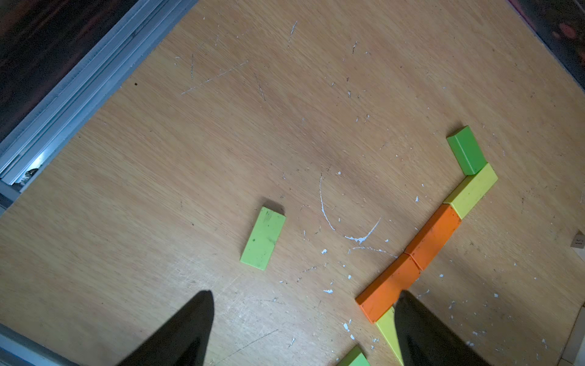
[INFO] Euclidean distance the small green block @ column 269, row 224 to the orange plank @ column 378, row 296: 16.4 centimeters.
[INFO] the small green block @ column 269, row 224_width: 2.9 centimeters.
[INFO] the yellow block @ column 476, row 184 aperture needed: 3.4 centimeters.
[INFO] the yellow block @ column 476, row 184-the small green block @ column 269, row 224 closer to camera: The small green block.
